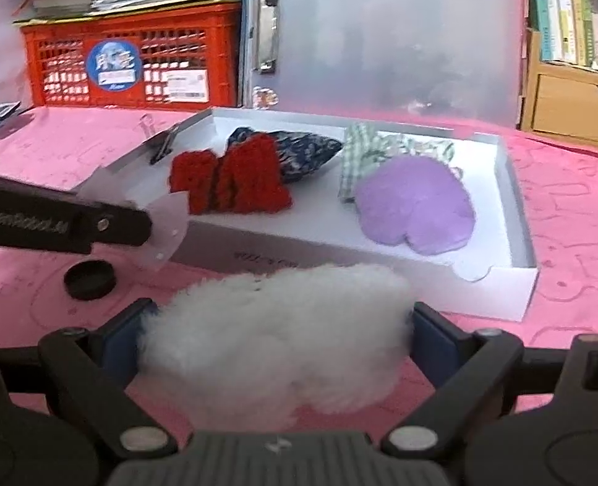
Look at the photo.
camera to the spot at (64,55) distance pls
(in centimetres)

61 centimetres.

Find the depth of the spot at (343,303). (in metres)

0.13 metres.

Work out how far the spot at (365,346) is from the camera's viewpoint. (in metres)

0.12 metres.

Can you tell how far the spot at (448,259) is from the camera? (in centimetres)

29 centimetres.

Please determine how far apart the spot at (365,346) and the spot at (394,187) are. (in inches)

7 inches.

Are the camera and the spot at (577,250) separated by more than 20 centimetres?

Yes.

